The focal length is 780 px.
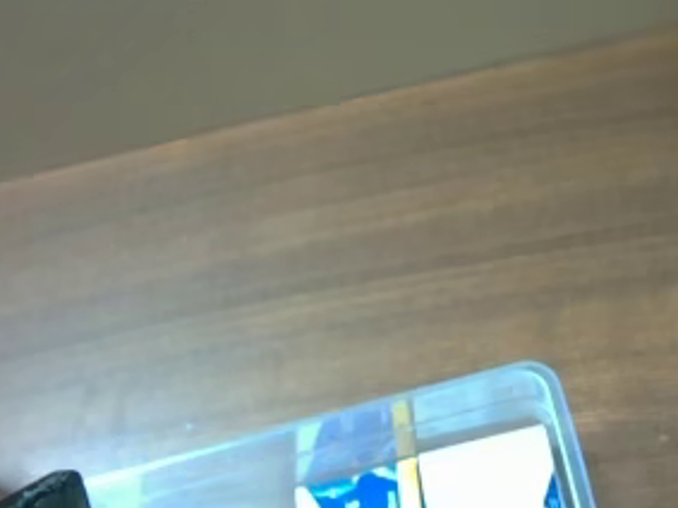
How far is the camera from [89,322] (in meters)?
0.728

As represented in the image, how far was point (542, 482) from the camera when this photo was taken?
437mm

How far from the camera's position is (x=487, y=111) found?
2.315 feet

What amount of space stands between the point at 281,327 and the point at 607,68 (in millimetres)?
372

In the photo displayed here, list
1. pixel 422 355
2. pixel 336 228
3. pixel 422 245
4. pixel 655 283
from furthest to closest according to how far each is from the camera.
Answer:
1. pixel 336 228
2. pixel 422 245
3. pixel 422 355
4. pixel 655 283

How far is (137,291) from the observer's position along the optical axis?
28.69 inches

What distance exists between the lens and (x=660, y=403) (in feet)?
1.579

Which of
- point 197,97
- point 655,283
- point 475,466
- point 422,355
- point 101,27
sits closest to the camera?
point 475,466

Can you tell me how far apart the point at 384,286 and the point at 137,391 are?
0.695 ft

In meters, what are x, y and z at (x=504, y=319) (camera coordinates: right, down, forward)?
(0.123, 0.049, 0.565)

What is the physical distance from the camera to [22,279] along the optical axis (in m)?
0.798

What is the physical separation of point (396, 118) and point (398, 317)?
0.227 metres

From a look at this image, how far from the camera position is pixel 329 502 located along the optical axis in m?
0.491

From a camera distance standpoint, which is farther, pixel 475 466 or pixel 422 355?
pixel 422 355

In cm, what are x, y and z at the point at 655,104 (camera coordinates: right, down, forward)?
(27.4, -13.0, 63.6)

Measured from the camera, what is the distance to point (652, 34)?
688 millimetres

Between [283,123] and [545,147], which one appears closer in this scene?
[545,147]

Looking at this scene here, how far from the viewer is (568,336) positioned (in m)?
0.536

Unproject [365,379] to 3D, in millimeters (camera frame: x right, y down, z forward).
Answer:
(22, 92, 582)

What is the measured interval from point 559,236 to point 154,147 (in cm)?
45.5

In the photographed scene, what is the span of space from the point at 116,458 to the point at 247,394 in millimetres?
108

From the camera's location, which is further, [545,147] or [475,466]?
[545,147]

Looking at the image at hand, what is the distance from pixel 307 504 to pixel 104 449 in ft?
0.682
